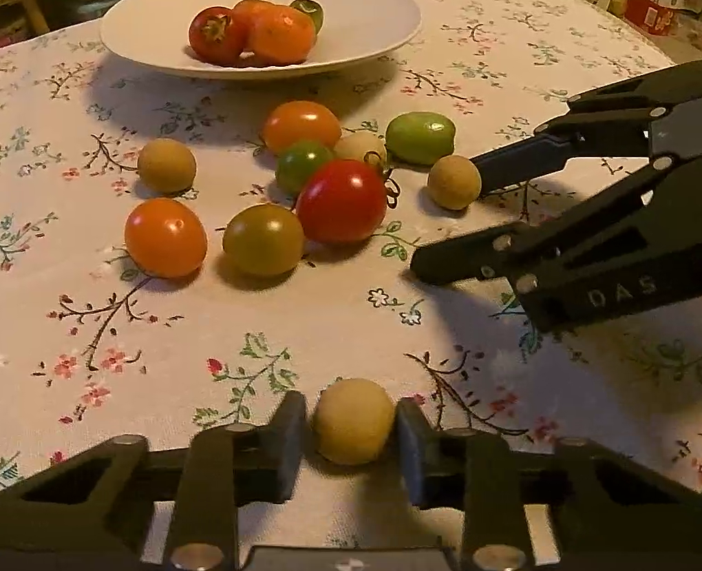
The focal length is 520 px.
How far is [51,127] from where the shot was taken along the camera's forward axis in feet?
0.87

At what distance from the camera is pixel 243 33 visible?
28.9cm

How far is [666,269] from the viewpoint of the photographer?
0.389ft

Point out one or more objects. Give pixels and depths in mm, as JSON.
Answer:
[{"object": "tan round fruit", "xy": [353, 420], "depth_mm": 141}, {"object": "white plate", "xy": [386, 19], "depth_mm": 318}]

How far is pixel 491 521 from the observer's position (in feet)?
0.23

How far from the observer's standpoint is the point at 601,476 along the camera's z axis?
3.25 inches

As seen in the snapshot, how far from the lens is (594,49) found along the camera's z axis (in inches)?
15.52

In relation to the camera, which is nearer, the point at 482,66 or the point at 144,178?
the point at 144,178

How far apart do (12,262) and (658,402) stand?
0.28m

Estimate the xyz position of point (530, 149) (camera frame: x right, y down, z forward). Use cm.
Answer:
(7.8, -5.9, 20.9)

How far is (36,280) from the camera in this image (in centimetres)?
19.3

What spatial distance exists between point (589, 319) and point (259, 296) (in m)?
0.12

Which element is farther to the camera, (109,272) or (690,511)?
(109,272)

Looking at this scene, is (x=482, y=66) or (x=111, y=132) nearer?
(x=111, y=132)

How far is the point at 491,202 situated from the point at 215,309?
0.14 metres

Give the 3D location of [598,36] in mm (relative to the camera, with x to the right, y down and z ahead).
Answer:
(245, -247, 423)

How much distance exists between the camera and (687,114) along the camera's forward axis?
14.8 centimetres

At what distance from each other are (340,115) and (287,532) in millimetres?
223
